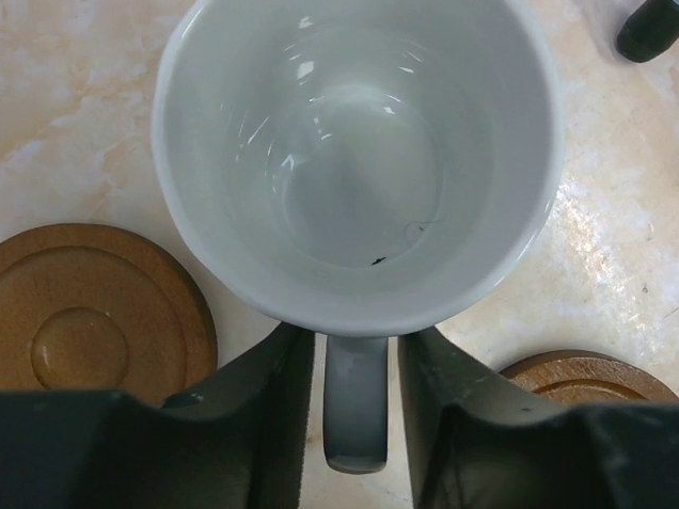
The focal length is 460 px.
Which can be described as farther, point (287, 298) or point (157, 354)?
point (157, 354)

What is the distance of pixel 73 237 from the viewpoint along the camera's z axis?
18.7cm

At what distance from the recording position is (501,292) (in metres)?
0.19

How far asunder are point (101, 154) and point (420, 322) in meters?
0.16

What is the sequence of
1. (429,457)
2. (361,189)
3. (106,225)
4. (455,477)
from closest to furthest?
(455,477) → (429,457) → (361,189) → (106,225)

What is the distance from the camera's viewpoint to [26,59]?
19.5 centimetres

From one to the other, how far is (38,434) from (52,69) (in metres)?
0.21

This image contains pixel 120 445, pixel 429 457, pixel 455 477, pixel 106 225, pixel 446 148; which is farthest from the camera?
pixel 106 225

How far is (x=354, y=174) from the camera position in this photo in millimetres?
176

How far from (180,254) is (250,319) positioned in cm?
4.0

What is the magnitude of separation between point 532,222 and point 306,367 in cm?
7.0

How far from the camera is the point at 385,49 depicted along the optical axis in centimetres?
13.2

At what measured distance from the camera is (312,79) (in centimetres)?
14.6

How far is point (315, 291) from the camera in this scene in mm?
116

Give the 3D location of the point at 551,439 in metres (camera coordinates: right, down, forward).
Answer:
(0.020, 0.018, 0.044)

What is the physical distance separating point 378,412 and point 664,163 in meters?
0.17

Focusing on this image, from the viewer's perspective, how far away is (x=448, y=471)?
7.6 cm

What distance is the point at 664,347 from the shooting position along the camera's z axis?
193 mm

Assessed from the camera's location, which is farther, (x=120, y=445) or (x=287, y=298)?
(x=287, y=298)

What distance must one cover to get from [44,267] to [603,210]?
23.3 cm

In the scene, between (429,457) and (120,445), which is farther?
(429,457)

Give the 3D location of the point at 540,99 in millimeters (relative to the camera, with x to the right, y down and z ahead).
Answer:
(44, -33, 98)

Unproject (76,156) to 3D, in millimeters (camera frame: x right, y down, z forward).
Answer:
(-110, -41, 196)
